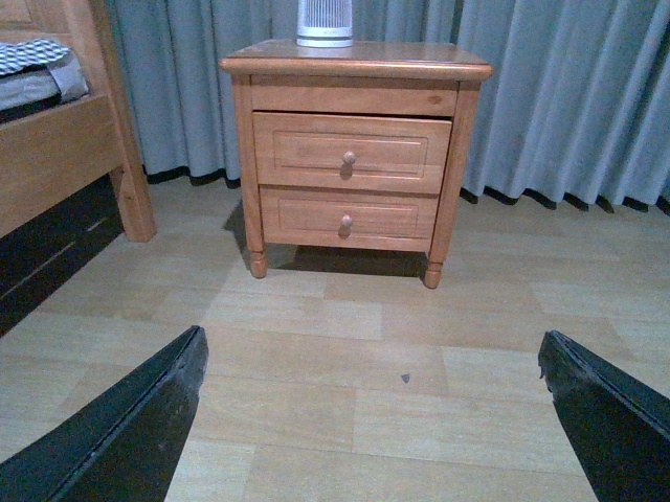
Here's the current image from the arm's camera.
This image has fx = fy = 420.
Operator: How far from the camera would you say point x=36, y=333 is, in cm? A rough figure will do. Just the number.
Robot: 82
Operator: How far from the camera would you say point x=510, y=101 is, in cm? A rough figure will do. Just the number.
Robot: 115
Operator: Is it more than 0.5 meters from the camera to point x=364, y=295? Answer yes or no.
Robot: yes
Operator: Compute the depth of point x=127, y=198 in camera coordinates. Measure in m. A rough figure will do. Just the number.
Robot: 1.03
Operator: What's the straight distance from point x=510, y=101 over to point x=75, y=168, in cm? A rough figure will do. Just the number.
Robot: 108
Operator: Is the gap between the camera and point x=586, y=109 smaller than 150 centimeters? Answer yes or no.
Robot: yes
